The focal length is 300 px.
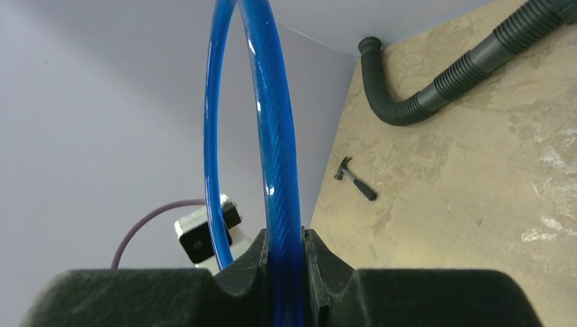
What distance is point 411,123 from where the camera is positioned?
533mm

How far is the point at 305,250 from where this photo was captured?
112mm

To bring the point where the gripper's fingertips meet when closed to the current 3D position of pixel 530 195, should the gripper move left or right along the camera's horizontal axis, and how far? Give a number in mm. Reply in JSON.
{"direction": "right", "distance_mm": 272}

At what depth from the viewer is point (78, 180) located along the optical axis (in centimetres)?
66.8

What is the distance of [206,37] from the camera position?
0.72m

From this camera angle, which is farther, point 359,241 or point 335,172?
point 335,172

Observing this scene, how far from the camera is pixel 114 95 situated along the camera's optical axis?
0.68 metres

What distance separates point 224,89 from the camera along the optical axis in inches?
29.55

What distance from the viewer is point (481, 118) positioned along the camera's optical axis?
16.43 inches

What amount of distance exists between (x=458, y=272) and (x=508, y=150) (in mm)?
421

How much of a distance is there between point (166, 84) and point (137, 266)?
0.45 meters

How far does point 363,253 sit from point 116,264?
1.894ft

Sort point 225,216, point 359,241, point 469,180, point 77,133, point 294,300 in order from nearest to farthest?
point 294,300 → point 225,216 → point 469,180 → point 359,241 → point 77,133

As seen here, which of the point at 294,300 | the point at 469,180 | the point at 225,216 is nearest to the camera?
the point at 294,300

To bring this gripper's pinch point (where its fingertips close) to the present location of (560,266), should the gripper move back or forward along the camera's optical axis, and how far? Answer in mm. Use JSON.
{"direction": "forward", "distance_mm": 146}

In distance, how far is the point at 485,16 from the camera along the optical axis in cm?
45.5

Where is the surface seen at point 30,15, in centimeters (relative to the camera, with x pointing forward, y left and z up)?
(61.8, 55.5, 32.0)

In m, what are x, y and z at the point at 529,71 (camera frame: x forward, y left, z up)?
(0.371, -0.300, 0.121)

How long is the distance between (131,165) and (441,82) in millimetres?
673

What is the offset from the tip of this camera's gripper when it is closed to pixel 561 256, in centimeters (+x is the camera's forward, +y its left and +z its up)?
(14.8, -27.1, -5.4)

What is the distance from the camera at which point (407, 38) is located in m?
0.63

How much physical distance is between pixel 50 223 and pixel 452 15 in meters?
0.93

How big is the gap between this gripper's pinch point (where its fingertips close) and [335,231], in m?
0.57

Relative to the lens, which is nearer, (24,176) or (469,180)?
(469,180)

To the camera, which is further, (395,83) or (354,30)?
(354,30)

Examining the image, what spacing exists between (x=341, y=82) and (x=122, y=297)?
86.7 cm

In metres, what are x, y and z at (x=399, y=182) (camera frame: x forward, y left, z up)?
(0.540, -0.193, -0.029)
